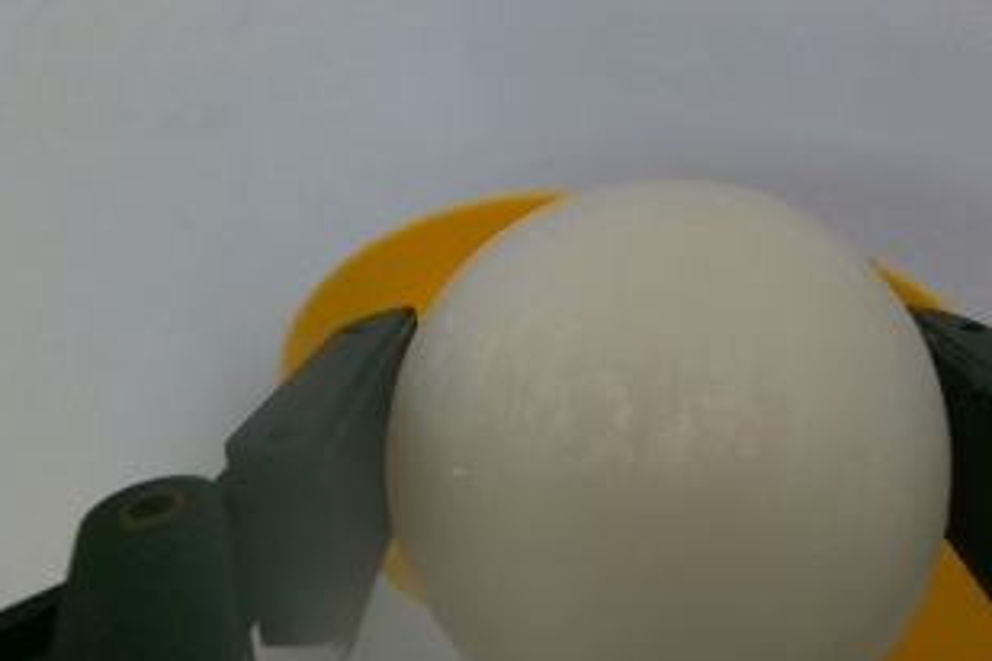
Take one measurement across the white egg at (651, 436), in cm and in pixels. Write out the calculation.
Actual size ≈ 6.0 cm
Endpoints: (390, 436), (945, 436)
Size in pixels = 945 - 390 = 555 px
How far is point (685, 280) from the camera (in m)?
0.071
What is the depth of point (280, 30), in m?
0.217
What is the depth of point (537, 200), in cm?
12.4
